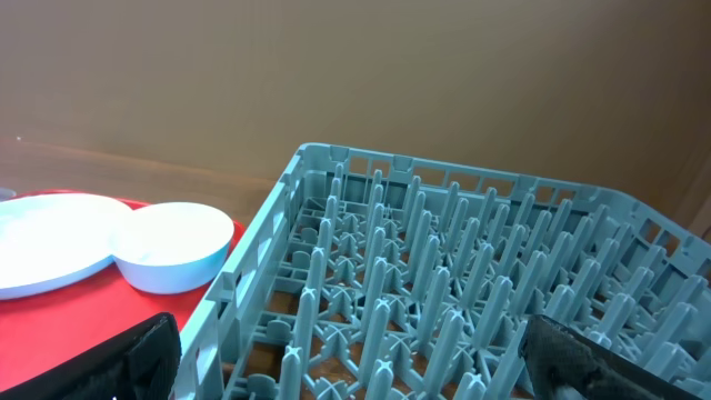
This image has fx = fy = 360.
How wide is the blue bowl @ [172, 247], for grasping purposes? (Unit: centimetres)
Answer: 10.3 cm.
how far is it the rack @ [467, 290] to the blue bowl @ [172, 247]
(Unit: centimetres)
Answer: 30.7 cm.
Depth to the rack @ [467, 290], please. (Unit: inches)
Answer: 14.7 in.
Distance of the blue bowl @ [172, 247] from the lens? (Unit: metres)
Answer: 0.368 m.
